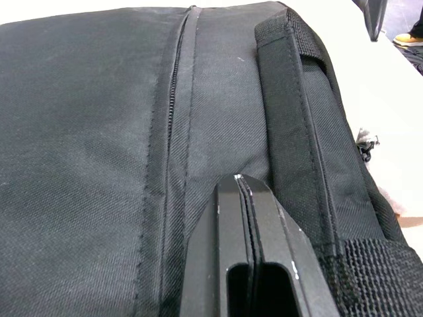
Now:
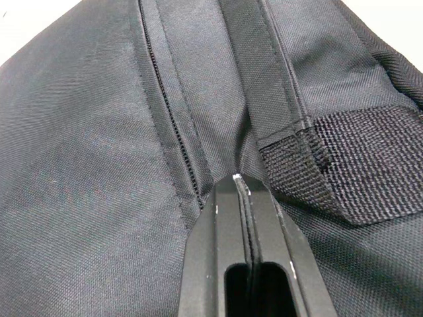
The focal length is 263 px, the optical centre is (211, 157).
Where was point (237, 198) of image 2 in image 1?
moved
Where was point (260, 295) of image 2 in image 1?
on the gripper
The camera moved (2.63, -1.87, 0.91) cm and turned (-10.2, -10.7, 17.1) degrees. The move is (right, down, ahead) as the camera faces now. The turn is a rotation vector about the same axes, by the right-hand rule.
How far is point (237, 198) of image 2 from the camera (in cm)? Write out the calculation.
Same point in image 1: it moved, so can't triangulate
Depth: about 7.5 cm
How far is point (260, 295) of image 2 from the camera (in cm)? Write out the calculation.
Same point in image 1: it moves with the camera, so can't triangulate
Depth: about 6.5 cm
